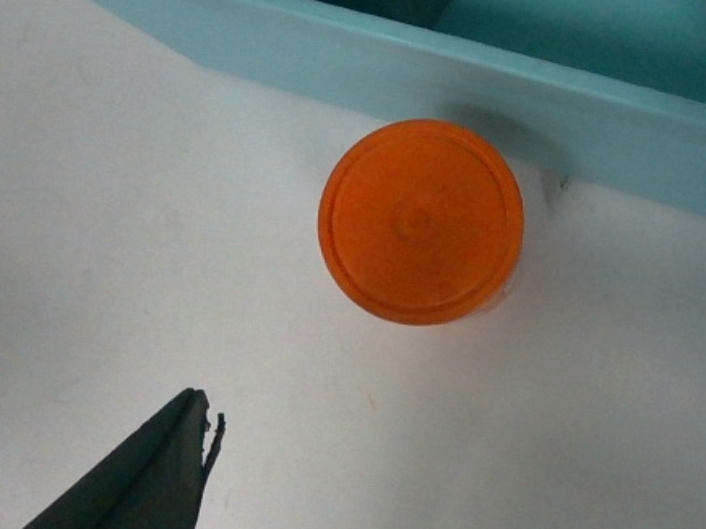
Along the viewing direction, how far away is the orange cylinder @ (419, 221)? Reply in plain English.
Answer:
The distance between the lens and the orange cylinder @ (419, 221) is 5.5 inches.
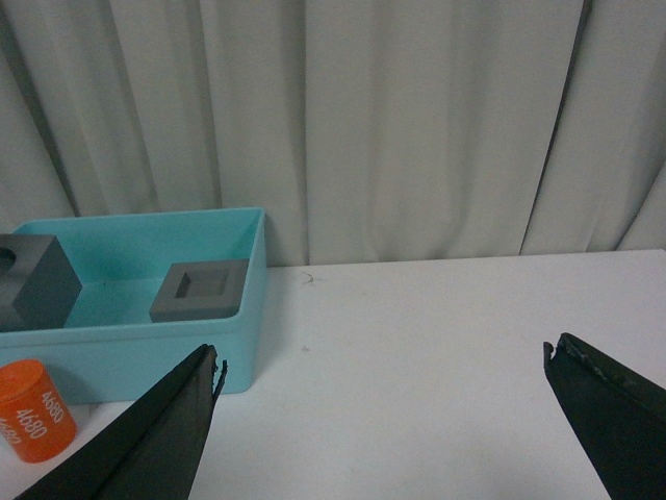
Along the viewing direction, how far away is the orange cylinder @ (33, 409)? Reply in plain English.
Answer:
The distance between the lens and the orange cylinder @ (33, 409) is 13.1 inches.
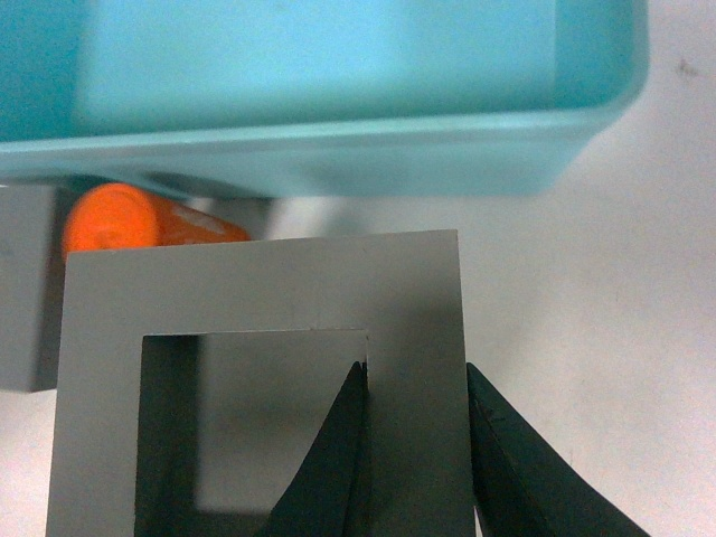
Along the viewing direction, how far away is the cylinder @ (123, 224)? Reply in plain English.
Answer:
The distance between the lens and the cylinder @ (123, 224) is 7.1 inches.
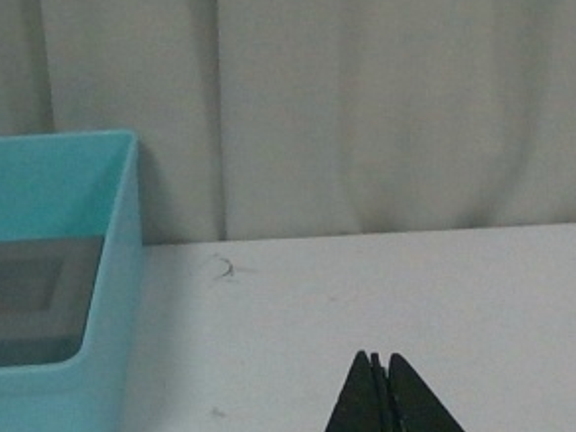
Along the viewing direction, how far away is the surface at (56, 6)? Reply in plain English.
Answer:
The distance between the lens and the surface at (56, 6) is 19.0 inches.
